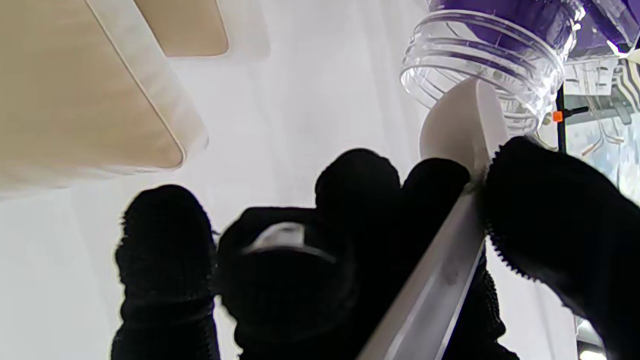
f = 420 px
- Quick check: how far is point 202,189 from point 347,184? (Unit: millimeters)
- 319 millimeters
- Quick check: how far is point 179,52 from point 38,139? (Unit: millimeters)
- 138 millimeters
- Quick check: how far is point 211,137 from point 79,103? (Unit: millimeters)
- 107 millimeters
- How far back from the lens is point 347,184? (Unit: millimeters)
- 91 millimeters
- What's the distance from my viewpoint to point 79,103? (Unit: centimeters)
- 33.9 centimeters
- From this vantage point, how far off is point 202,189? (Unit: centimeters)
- 39.0 centimeters
